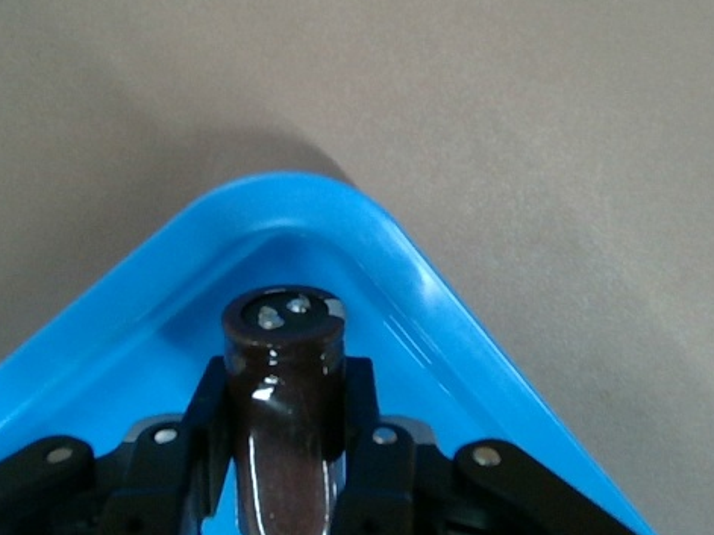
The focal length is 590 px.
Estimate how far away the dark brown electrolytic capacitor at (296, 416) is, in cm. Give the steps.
Real size ≈ 2.5 cm
Edge pixels: (235, 416), (343, 416)
Size in the image = 343 − 235 = 108 px
Distance = focal length × real size ÷ size in the image = 590 × 2.5 ÷ 108 = 13.7 cm
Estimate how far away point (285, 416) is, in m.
0.13
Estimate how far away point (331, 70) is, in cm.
16.4
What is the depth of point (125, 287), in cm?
14.0
